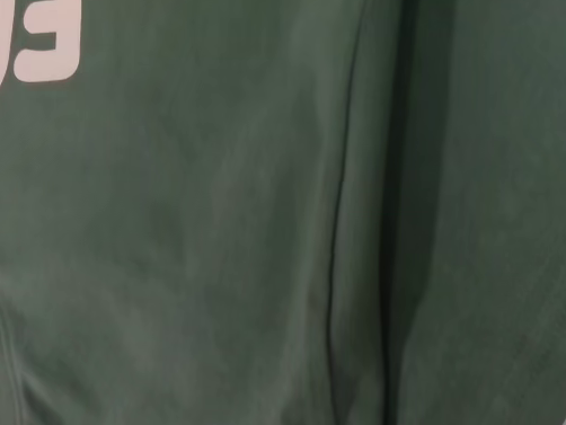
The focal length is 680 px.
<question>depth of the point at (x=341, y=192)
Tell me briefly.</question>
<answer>In this image, the depth of the point at (x=341, y=192) is roughly 21.4 centimeters.</answer>
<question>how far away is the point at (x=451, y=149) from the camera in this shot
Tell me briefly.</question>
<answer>In camera coordinates, the point at (x=451, y=149) has a depth of 20.6 centimeters.</answer>
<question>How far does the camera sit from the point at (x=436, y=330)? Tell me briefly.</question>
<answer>The point at (x=436, y=330) lies at roughly 20.6 centimeters from the camera.</answer>
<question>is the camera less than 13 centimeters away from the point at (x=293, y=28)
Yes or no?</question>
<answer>No.</answer>
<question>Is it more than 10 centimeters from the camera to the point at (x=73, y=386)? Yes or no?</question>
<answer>Yes.</answer>
